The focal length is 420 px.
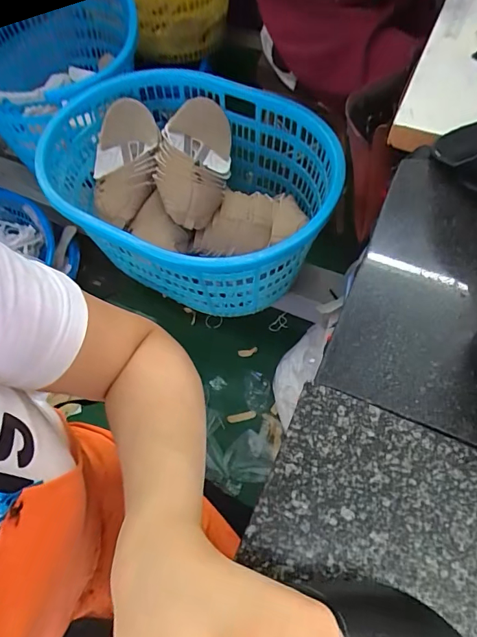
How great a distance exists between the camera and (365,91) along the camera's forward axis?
777mm

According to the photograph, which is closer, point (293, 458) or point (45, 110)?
point (293, 458)

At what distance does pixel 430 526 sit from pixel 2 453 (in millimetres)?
318

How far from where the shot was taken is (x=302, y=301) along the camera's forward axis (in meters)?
1.05

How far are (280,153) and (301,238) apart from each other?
38.8 cm

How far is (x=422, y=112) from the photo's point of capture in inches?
24.21

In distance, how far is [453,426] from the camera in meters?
0.38

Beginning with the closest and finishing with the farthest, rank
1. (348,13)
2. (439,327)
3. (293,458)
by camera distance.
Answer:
(293,458)
(439,327)
(348,13)

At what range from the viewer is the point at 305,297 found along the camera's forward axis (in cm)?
105.0

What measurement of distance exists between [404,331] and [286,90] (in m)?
0.93

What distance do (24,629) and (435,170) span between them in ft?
1.90

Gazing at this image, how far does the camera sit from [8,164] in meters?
1.36

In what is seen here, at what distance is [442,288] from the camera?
1.460 ft

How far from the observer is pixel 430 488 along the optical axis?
1.157 ft

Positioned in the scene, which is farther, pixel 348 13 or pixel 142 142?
pixel 142 142

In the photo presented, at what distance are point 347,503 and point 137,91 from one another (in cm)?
103.4

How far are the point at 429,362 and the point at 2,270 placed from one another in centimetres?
36.8

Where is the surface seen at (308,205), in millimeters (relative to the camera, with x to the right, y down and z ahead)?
(171, -273, 1023)

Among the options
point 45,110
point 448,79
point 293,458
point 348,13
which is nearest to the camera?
point 293,458

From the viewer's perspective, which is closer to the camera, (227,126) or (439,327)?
(439,327)

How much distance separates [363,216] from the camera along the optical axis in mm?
906

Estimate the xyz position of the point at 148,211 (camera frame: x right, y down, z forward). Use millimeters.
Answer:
(-208, -248, 975)

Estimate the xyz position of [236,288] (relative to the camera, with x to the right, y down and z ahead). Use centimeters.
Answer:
(-0.3, -5.9, 84.8)
